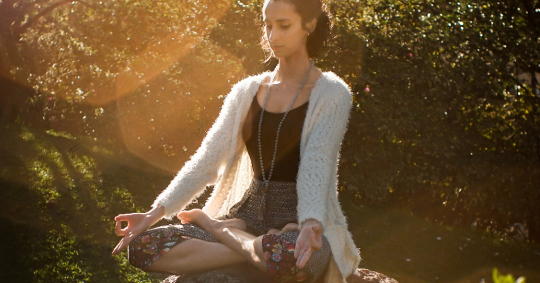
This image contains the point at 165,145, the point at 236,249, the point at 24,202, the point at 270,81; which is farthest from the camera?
the point at 165,145

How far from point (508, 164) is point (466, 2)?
6.99ft

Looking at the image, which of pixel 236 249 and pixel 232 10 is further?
pixel 232 10

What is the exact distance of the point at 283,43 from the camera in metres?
3.46

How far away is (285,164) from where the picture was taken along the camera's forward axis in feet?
11.4

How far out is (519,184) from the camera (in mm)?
7394

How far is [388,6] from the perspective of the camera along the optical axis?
7348 mm

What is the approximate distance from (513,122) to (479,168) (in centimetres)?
73

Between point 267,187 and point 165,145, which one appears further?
point 165,145

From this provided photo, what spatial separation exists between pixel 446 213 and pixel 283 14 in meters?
5.92

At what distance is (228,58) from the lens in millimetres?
7530

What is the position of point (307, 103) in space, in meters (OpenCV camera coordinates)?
(0.23, -0.23, 3.49)

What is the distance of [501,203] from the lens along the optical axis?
7567 mm

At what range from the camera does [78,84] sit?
9.78 metres

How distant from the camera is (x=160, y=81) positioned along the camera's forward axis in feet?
26.7

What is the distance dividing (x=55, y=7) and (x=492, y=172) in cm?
840

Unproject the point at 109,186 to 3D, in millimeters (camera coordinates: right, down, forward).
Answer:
(-2144, 604, 7682)

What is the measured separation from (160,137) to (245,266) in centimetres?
537

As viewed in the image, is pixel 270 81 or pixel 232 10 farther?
pixel 232 10

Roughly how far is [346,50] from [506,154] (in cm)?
247

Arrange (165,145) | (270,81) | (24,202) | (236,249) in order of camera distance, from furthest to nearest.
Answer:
1. (165,145)
2. (24,202)
3. (270,81)
4. (236,249)

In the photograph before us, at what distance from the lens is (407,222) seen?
8.01 m

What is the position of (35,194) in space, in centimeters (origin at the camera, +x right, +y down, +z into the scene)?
(-289, 66, 705)
